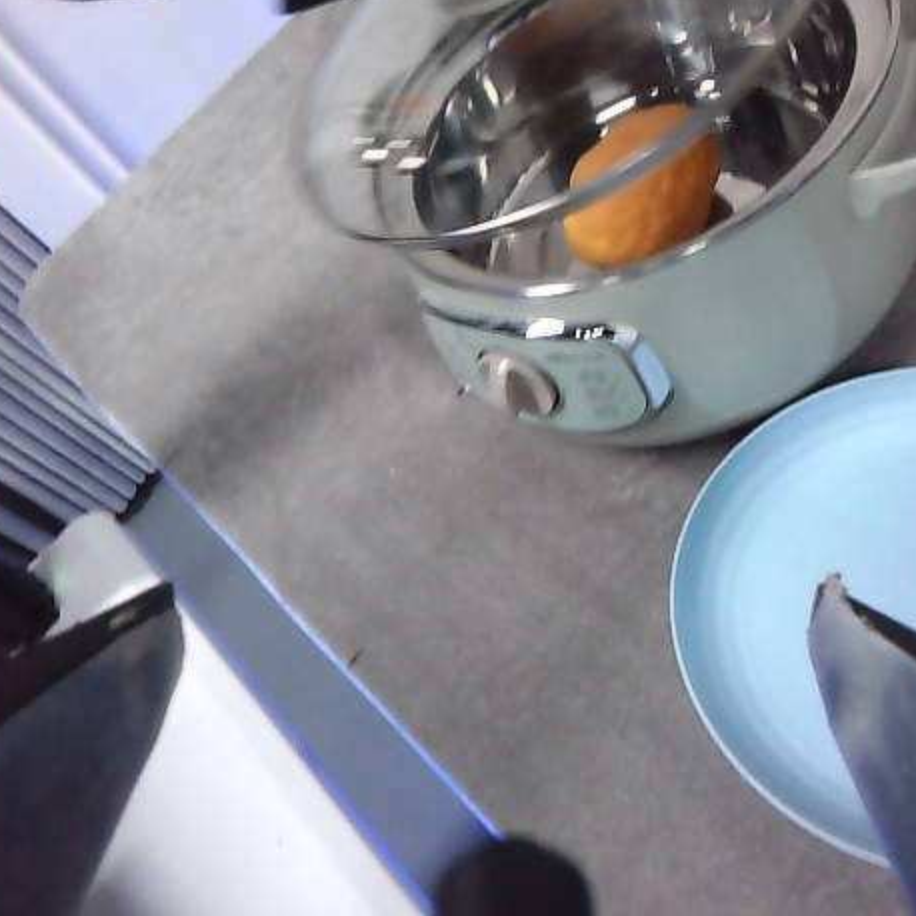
- If a sheet slid horizontally across the camera's lens and covered the steamer seen at x=723, y=297 before the raised lid seen at x=447, y=75, which side did it come in from, right or left?
- right
- A person stands in front of the camera, facing it. Which of their hands, right or left, is farther from the steamer seen at x=723, y=297?
- right
- If the gripper were lined up over the raised lid seen at x=447, y=75 but meant to reach the golden-brown potato seen at x=639, y=185, which way should it shift in the image, right or left?
- right
- Seen from the camera, would moving leftward make the gripper's sideways miss of the golden-brown potato seen at x=639, y=185 worse?
- yes
